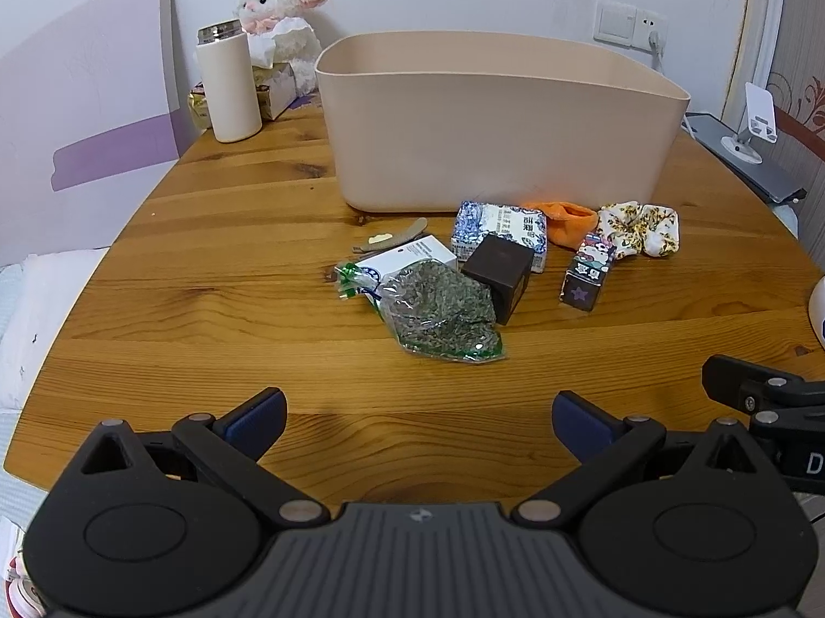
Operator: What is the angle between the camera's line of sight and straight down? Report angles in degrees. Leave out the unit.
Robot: 43
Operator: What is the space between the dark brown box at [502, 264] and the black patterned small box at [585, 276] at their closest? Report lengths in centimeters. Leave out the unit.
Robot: 2.3
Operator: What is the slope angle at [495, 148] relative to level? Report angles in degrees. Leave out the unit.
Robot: 85
